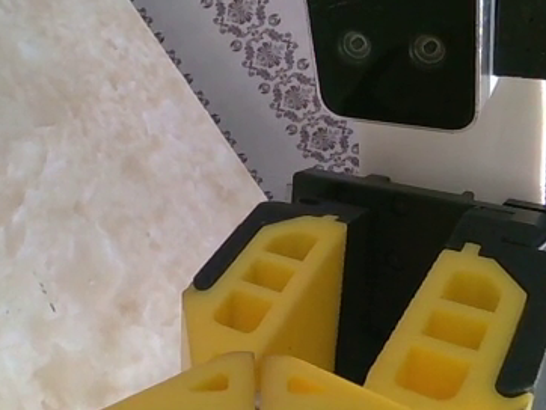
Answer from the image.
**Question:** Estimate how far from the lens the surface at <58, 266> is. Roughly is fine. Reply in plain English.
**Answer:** It's about 409 mm away.

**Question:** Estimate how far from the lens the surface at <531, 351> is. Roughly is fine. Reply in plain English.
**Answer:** It's about 108 mm away.

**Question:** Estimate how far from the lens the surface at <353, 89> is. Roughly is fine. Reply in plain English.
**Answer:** It's about 157 mm away.

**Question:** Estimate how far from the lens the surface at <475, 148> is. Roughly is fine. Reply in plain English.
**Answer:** It's about 162 mm away.

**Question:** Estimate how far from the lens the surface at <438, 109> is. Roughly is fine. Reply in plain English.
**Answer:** It's about 148 mm away.

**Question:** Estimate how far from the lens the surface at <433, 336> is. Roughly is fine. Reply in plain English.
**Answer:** It's about 119 mm away.

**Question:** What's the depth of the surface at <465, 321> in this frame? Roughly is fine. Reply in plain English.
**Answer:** The surface at <465, 321> sits about 116 mm away.

